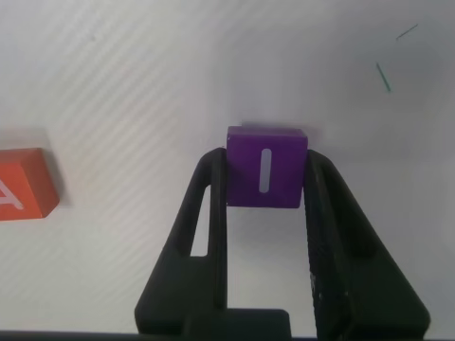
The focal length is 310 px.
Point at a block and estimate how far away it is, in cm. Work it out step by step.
Location: (2, 176)
Edges: (3, 150), (8, 219)
Span in pixels = sqrt((8 - 3)^2 + (219 - 150)^2) = 69 px
Physical span ≈ 3.0 cm
Depth = focal length * physical span / span in pixels = 310 * 3.0 / 69 = 13.5 cm
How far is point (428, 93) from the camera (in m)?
0.127
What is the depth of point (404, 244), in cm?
16.3
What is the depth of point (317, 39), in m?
0.117
